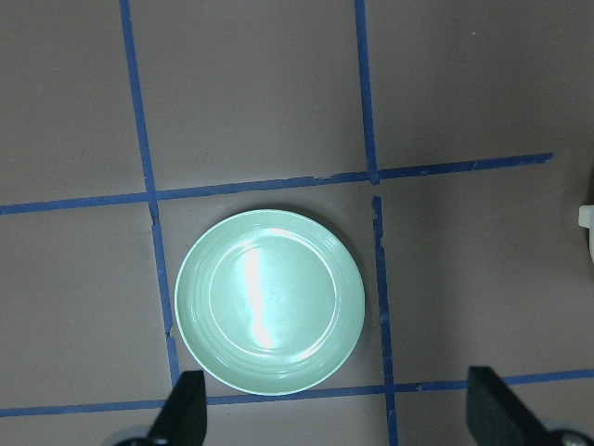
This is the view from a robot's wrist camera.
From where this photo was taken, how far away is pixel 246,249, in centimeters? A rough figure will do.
Depth: 47 centimeters.

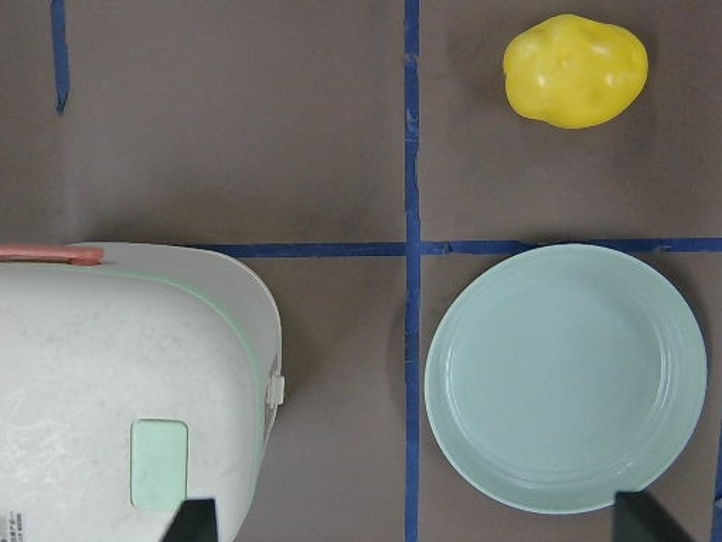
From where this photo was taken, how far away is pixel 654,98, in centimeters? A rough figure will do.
Depth: 45 centimeters.

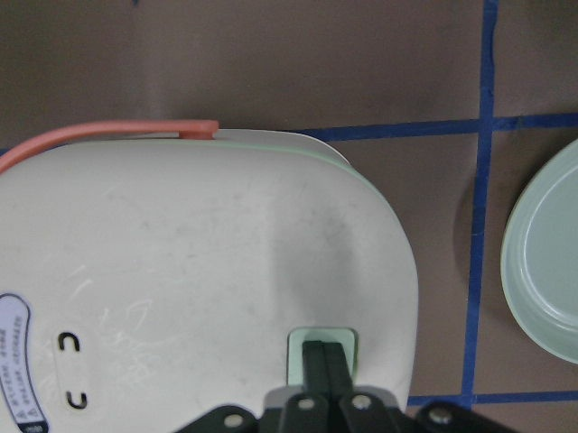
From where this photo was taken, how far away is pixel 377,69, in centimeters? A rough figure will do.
Depth: 30 centimeters.

